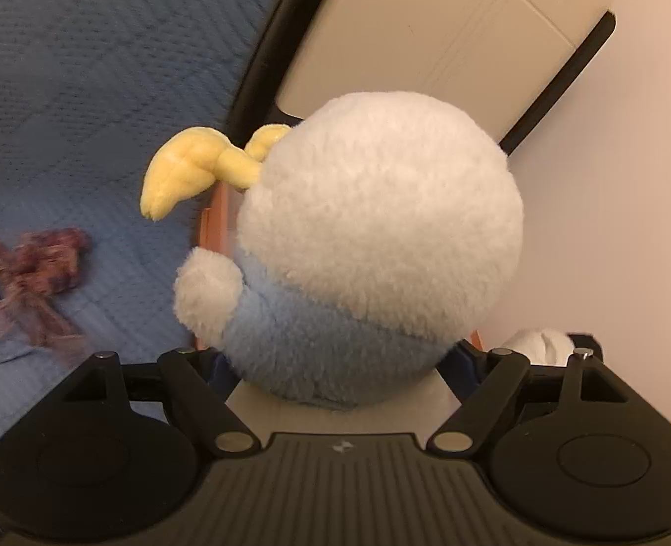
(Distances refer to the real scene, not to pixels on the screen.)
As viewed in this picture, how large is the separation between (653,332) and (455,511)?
49.0 centimetres

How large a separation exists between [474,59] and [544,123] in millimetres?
224

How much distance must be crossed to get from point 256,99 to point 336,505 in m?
0.389

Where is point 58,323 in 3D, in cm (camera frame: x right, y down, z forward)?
(-30.5, 6.0, 32.2)

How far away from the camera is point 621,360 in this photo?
379mm

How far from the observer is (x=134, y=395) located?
0.274 feet

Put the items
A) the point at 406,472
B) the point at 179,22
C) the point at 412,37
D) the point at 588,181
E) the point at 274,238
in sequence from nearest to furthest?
the point at 406,472 < the point at 274,238 < the point at 179,22 < the point at 412,37 < the point at 588,181

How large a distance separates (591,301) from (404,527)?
52.2 centimetres

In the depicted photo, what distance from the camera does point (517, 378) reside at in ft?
0.272

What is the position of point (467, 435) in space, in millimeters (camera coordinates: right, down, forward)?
(25, 32, 64)

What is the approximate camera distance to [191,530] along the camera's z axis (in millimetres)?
42

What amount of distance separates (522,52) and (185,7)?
1.280ft

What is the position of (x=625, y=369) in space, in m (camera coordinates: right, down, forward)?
(0.385, 0.136, 0.370)

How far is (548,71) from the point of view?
0.389m

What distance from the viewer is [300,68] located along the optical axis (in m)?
0.343

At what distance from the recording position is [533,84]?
408 millimetres

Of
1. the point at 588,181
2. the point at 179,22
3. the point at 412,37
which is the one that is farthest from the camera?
the point at 588,181

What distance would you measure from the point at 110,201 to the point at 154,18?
24.1cm

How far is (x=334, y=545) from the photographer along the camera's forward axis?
4.2 cm

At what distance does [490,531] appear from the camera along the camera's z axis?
0.041 meters

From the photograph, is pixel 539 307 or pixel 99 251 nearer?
pixel 99 251

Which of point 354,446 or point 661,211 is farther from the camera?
point 661,211
